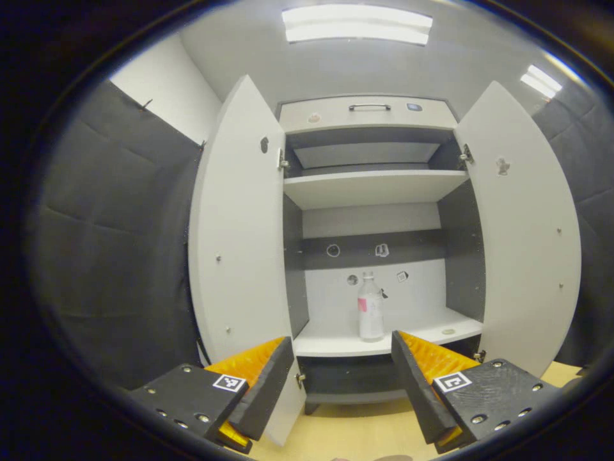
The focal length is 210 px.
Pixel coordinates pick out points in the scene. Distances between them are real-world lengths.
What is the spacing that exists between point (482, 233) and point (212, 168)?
0.575m

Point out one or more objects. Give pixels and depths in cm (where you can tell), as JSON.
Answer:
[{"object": "handle", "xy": [369, 107], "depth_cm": 48.4}, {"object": "clear bottle", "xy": [371, 308]}, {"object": "small pale disc", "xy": [448, 331], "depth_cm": 36.6}]

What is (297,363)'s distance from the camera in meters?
0.388

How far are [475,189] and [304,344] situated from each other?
0.633 metres

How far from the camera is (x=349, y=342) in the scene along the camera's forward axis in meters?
0.454

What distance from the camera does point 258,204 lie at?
366 mm

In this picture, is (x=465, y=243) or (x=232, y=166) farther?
(x=465, y=243)

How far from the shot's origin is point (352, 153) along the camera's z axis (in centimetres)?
64.3

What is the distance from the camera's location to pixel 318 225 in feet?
2.375

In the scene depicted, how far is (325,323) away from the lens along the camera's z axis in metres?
0.620

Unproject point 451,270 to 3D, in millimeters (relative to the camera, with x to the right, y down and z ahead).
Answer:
(483, 155, 552)

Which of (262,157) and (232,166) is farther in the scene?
(262,157)

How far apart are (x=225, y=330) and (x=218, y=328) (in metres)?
0.016

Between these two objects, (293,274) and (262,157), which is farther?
(293,274)

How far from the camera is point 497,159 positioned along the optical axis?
0.884 feet

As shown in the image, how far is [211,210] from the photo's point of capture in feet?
0.765

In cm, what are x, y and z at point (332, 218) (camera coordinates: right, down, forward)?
(9.1, -4.8, 71.9)

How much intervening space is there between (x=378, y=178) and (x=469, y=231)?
0.312 metres
